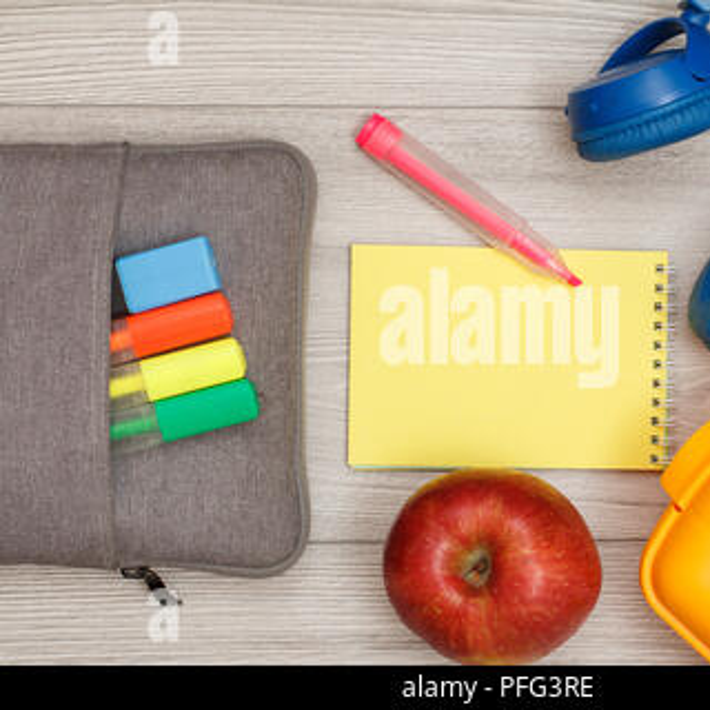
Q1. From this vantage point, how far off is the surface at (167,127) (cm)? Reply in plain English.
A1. 55.7 centimeters.

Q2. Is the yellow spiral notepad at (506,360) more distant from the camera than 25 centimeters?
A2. yes

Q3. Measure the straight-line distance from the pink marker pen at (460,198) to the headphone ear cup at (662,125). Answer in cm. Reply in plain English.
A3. About 10.1 centimeters, straight-line.

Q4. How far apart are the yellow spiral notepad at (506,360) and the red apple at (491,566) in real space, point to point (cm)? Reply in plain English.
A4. Around 10.4 centimeters.

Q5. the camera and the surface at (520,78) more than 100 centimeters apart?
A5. no

